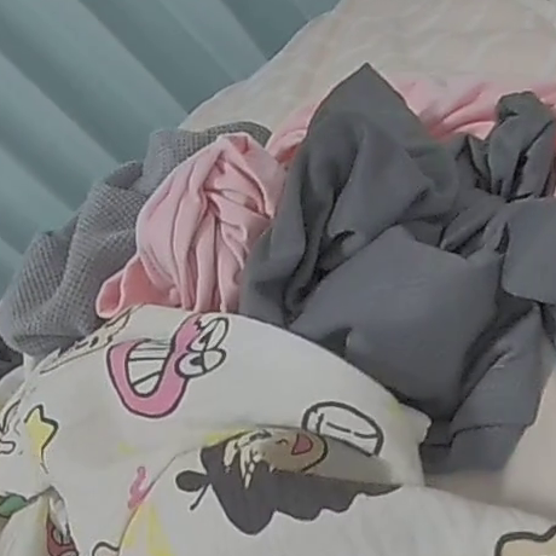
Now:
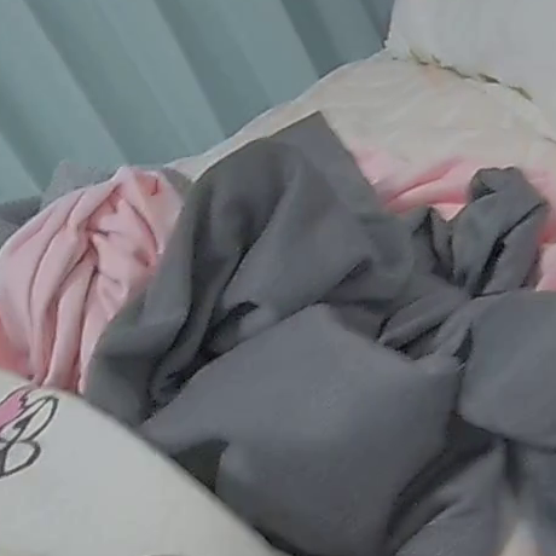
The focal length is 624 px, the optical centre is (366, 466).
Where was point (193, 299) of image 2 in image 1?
[307, 235]
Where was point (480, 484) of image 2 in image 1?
[524, 336]
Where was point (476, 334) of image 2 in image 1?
[510, 231]
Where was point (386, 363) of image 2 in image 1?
[448, 261]
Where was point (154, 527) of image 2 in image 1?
[316, 384]
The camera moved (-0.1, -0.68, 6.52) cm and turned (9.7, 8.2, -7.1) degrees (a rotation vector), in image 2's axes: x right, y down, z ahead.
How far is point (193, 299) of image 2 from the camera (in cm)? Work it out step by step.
Same point in image 1: (307, 235)
Lens distortion: too large to triangulate
Depth ≈ 14.3 cm
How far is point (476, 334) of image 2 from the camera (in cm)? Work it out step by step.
Same point in image 1: (510, 231)
Lens distortion: too large to triangulate
Depth ≈ 13.8 cm
